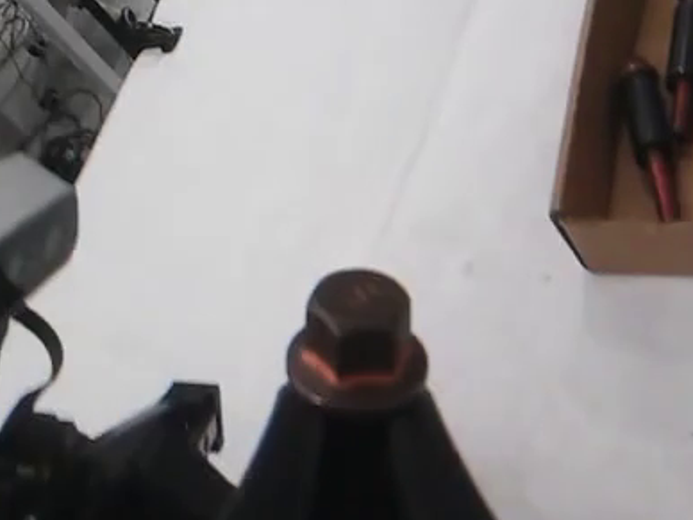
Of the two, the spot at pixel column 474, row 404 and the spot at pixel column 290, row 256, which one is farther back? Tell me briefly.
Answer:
the spot at pixel column 290, row 256
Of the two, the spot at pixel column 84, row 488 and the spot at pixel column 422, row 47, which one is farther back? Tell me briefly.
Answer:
the spot at pixel column 422, row 47
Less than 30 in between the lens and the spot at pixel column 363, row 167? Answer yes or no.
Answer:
Yes.
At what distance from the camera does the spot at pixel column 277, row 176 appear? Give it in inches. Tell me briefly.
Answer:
The camera is 20.5 in from the spot at pixel column 277, row 176.
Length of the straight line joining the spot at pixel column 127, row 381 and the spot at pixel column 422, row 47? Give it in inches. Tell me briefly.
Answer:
10.2 in or so.
